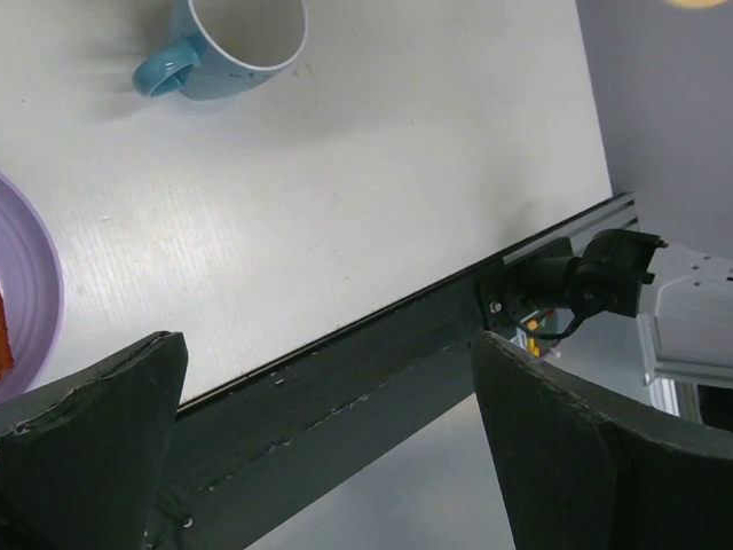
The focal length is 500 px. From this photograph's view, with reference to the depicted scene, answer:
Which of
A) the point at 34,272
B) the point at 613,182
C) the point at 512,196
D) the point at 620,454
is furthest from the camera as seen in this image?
the point at 613,182

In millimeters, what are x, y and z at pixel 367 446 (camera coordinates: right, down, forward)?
(0, 167, 483)

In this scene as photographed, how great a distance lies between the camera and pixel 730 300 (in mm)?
564

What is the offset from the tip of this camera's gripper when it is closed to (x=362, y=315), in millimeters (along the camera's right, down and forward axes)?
(7, 19, 333)

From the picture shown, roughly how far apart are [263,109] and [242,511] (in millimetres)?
338

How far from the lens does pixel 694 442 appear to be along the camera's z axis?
0.070 metres

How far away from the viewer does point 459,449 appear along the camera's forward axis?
567 millimetres

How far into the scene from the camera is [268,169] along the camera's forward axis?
422 mm

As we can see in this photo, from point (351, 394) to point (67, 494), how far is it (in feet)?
1.315

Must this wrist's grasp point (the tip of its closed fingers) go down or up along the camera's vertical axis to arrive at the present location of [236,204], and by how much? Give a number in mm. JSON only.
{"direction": "up", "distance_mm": 78}

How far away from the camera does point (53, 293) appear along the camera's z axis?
0.302 meters

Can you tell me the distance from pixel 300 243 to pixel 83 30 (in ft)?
0.744

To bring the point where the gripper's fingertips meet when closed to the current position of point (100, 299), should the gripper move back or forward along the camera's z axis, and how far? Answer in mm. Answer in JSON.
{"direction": "forward", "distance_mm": 188}

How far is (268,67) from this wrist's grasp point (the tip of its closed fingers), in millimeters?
222

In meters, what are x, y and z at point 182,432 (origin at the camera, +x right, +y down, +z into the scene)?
(-0.143, 0.122, 0.373)

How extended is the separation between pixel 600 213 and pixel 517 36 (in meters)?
0.289

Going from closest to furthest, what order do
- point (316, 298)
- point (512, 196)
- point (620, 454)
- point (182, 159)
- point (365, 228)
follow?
point (620, 454), point (182, 159), point (316, 298), point (365, 228), point (512, 196)

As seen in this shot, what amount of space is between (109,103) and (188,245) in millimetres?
115

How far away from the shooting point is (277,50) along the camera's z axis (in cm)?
33.3

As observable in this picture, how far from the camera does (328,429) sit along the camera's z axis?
45.5cm

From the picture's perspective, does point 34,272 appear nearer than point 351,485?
Yes

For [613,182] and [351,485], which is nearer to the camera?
[351,485]

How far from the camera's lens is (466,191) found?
57.5 cm

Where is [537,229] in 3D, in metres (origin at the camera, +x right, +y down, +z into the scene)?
(0.220, -0.058, 0.658)

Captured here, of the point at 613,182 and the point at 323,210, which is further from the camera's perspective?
the point at 613,182

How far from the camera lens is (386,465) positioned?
19.67 inches

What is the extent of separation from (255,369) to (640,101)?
713 millimetres
